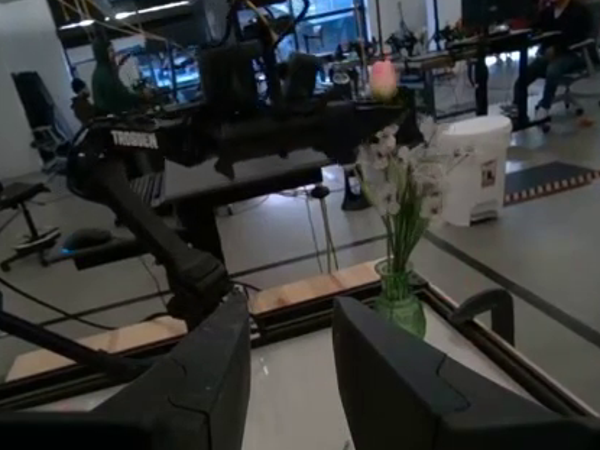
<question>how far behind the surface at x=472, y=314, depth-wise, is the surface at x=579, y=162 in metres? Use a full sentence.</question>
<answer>Seen from the camera, the surface at x=579, y=162 lies further off than the surface at x=472, y=314 by about 3.19 m.</answer>
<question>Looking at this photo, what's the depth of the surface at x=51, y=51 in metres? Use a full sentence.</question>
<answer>Measured from the camera, the surface at x=51, y=51 is 5.11 m away.</answer>
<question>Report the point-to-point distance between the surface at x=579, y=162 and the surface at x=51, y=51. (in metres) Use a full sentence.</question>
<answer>The distance from the surface at x=579, y=162 to the surface at x=51, y=51 is 5.35 m.</answer>
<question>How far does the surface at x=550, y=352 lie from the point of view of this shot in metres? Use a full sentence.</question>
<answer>The distance between the camera and the surface at x=550, y=352 comes out to 1.93 m.</answer>
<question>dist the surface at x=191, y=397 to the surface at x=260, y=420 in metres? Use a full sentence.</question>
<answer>The direct distance between the surface at x=191, y=397 and the surface at x=260, y=420 works out to 0.59 m.</answer>
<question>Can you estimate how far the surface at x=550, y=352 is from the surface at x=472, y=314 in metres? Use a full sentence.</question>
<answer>The surface at x=472, y=314 and the surface at x=550, y=352 are 1.46 m apart.</answer>
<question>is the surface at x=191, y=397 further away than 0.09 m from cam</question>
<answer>Nope</answer>
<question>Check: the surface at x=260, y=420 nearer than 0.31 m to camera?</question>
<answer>Nope</answer>
